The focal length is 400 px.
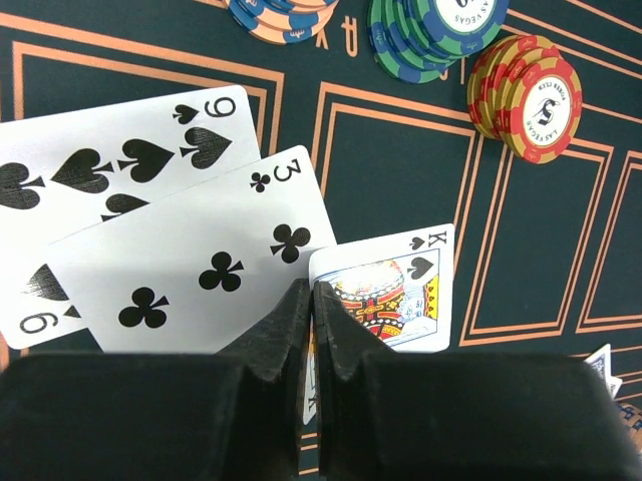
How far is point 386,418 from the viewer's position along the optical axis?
3.3 cm

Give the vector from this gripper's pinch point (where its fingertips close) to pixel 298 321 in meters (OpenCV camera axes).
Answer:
(-0.002, 0.003, -0.045)

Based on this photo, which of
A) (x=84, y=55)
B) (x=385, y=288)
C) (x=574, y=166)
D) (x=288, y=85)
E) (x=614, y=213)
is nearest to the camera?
(x=84, y=55)

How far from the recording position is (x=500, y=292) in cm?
19.8

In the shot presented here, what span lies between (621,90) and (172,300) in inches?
9.17

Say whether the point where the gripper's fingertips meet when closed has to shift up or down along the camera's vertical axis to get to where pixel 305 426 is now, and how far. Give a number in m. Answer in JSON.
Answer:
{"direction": "down", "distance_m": 0.062}

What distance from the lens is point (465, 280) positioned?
186mm

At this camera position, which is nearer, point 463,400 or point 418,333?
point 463,400

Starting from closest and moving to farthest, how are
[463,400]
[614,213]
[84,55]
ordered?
1. [463,400]
2. [84,55]
3. [614,213]

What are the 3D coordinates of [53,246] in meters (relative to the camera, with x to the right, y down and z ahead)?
(-0.078, 0.002, 0.115)

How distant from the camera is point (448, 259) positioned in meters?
0.178

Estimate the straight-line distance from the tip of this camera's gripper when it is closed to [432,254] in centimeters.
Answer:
5.9

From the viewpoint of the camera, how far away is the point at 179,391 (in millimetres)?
32

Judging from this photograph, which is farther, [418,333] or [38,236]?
[418,333]

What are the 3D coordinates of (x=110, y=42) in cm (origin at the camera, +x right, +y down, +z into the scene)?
(-5.8, -5.5, 10.8)

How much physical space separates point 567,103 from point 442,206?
0.206 ft

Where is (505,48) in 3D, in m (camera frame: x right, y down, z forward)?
(0.071, -0.073, 0.149)

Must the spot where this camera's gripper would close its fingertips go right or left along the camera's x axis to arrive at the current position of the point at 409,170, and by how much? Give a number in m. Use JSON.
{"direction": "right", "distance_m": 0.039}

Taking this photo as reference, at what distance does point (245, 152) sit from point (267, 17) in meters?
0.041

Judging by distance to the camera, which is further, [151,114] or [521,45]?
[521,45]

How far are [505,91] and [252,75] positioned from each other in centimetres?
9.4

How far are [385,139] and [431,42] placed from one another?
0.036 m

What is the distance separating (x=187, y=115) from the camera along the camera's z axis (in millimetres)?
120

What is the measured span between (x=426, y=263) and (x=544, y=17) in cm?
11.6

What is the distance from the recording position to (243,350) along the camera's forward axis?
8.1cm

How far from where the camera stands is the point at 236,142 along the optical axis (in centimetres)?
12.9

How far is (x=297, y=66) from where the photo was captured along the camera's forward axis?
13.0 cm
